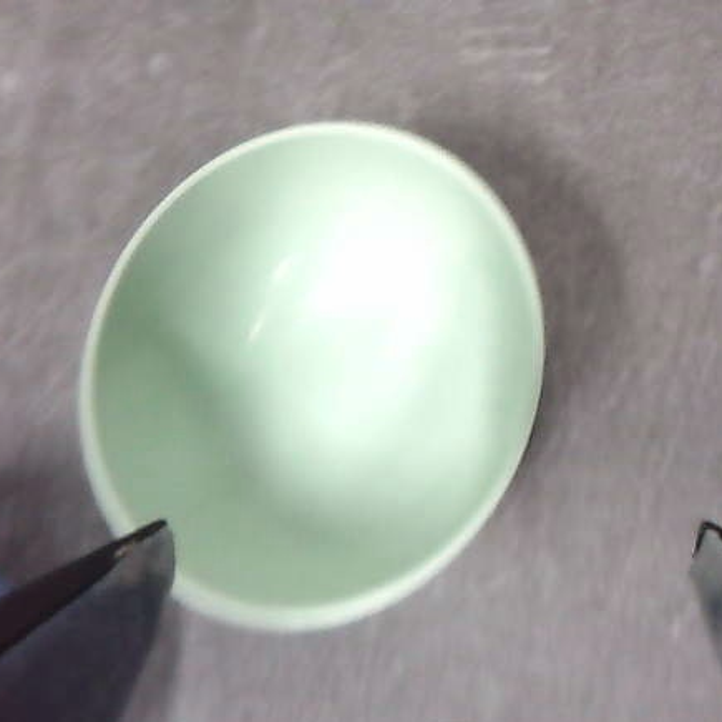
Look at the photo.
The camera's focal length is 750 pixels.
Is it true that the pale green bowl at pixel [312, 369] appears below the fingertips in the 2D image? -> No.
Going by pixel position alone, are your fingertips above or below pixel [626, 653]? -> The fingertips appear above pixel [626, 653] in the photo.
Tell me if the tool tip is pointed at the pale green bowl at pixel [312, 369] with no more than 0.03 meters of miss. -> No.
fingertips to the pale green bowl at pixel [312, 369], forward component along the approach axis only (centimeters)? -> The pale green bowl at pixel [312, 369]: 13.4 centimeters.
